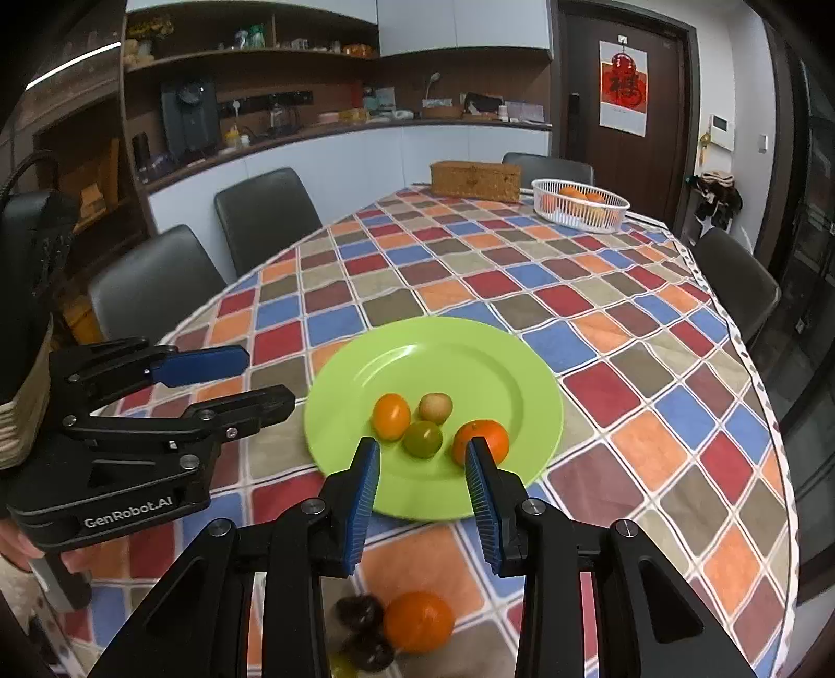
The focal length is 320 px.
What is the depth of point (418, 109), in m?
1.723
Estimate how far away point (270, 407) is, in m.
0.130
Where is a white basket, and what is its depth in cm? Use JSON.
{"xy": [584, 215], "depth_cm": 63.2}
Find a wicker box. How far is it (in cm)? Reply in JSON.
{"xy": [453, 177], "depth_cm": 80.5}
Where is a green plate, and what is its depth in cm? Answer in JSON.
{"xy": [491, 375], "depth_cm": 30.4}
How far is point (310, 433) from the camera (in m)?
0.244
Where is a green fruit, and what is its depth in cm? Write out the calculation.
Position in the image: (424, 438)
Edges: (403, 439), (442, 439)
Apparent size = 442 − 403 = 39 px
True size ≈ 3.0 cm
Depth = focal length × true size / apparent size = 320 × 3.0 / 39 = 24.6 cm
